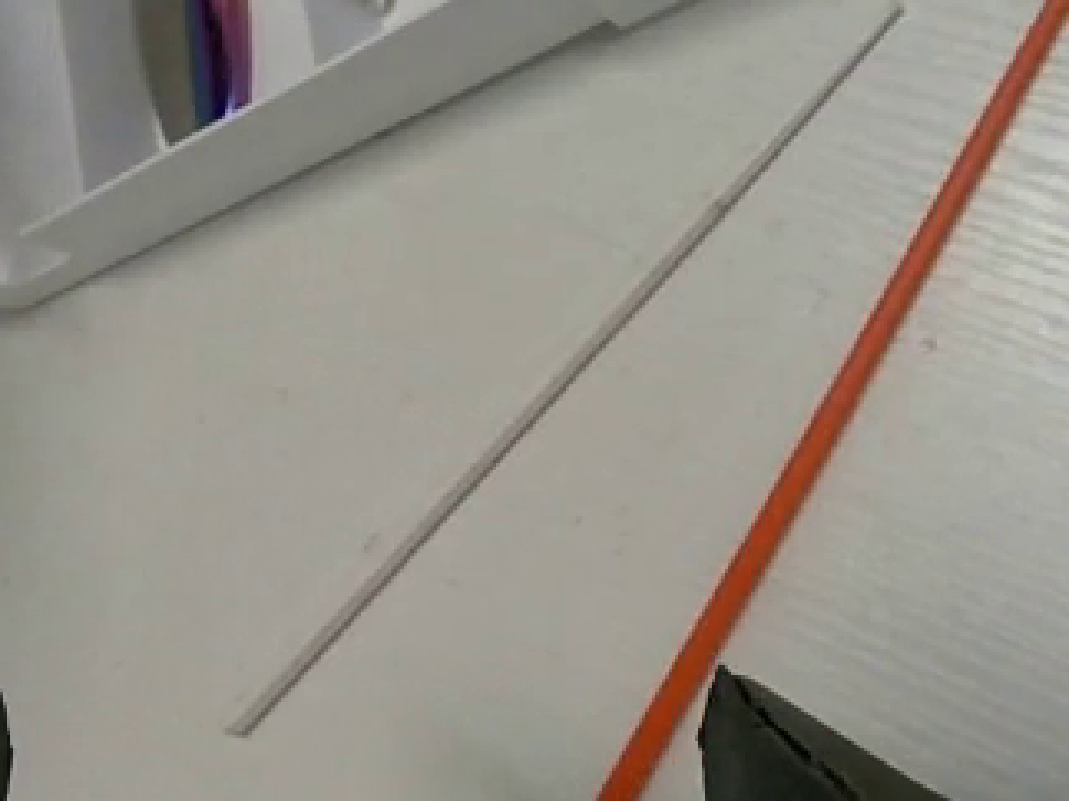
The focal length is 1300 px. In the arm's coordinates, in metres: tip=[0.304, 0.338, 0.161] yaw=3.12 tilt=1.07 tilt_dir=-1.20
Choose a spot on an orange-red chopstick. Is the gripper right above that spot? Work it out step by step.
Orange-red chopstick: pixel (683, 683)
Spot straight below the gripper: (782, 678)
Offset right in the image ~ -0.021 m
Offset up in the image ~ -0.001 m
Image right, in the arm's axes = (cos(yaw), sin(yaw)) = (cos(3.12), sin(3.12)) = (-1.000, 0.022)
Image up, in the arm's axes = (-sin(yaw), cos(yaw)) = (-0.022, -1.000)
Move = offset right * image right + offset up * image up = -0.021 * (-1.000, 0.022) + (-0.001) * (-0.022, -1.000) = (0.021, 0.001) m
New position = tip + move = (0.304, 0.338) + (0.021, 0.001) = (0.325, 0.339) m
Length of the move = sqrt(0.021**2 + 0.001**2) = 0.021 m
Lined up (within 0.02 m)? 0.021 >= 0.02, so no
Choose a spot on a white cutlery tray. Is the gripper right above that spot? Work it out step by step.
White cutlery tray: pixel (28, 170)
Spot straight below the gripper: (782, 678)
Offset right in the image ~ -0.231 m
Offset up in the image ~ 0.151 m
Image right, in the arm's axes = (cos(yaw), sin(yaw)) = (cos(3.12), sin(3.12)) = (-1.000, 0.022)
Image up, in the arm's axes = (-sin(yaw), cos(yaw)) = (-0.022, -1.000)
Move = offset right * image right + offset up * image up = -0.231 * (-1.000, 0.022) + 0.151 * (-0.022, -1.000) = (0.228, -0.156) m
New position = tip + move = (0.304, 0.338) + (0.228, -0.156) = (0.532, 0.182) m
Length of the move = sqrt(0.228**2 + (-0.156)**2) = 0.276 m
Lined up (within 0.02 m)? 0.276 >= 0.02, so no
